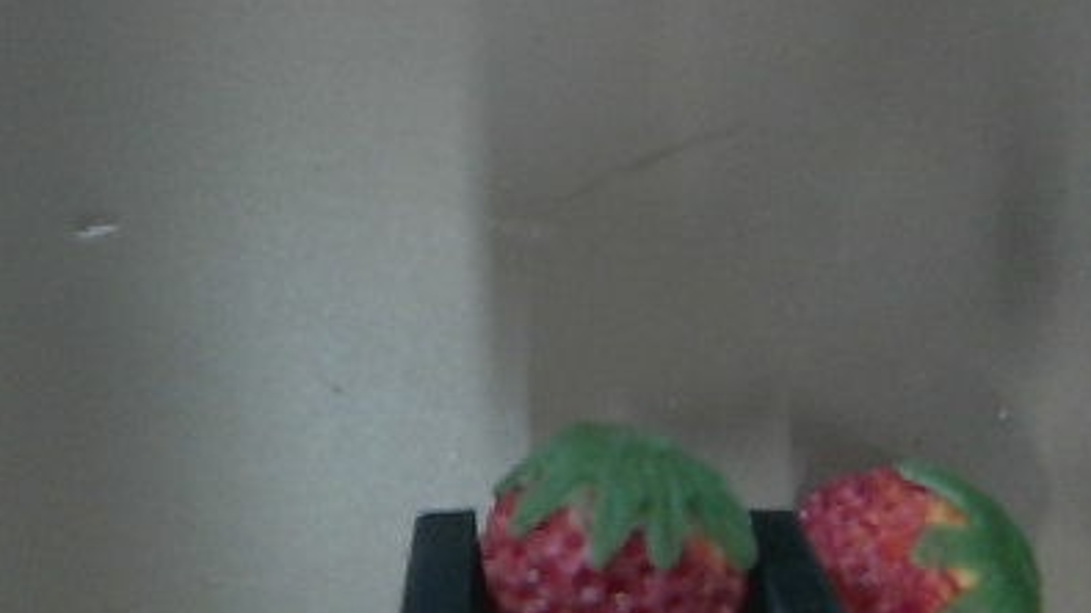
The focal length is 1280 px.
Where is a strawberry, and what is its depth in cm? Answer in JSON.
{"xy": [620, 548], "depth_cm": 14.2}
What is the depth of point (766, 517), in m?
0.15
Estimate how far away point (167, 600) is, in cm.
18.7
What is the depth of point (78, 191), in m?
0.18
